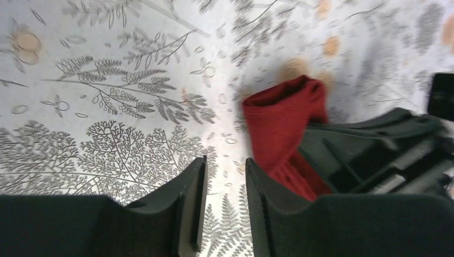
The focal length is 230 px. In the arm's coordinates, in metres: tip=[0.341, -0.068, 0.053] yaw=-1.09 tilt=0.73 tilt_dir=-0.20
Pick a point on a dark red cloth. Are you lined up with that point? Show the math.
Dark red cloth: pixel (282, 107)
Spot straight below the gripper: (198, 138)
Offset right in the image ≈ 0.061 m
Offset up in the image ≈ 0.024 m
Image right, in the arm's axes = (cos(yaw), sin(yaw)) = (cos(-1.09), sin(-1.09)) = (0.462, -0.887)
Image up, in the arm's axes = (-sin(yaw), cos(yaw)) = (0.887, 0.462)
Move = offset right × image right + offset up × image up = 0.061 × (0.462, -0.887) + 0.024 × (0.887, 0.462) = (0.049, -0.043) m
Target = tip + move = (0.341, -0.068) + (0.049, -0.043) = (0.390, -0.111) m
Length of the move = √(0.049² + (-0.043)²) = 0.065 m
Lined up (within 0.02 m)? 0.065 ≥ 0.02, so no
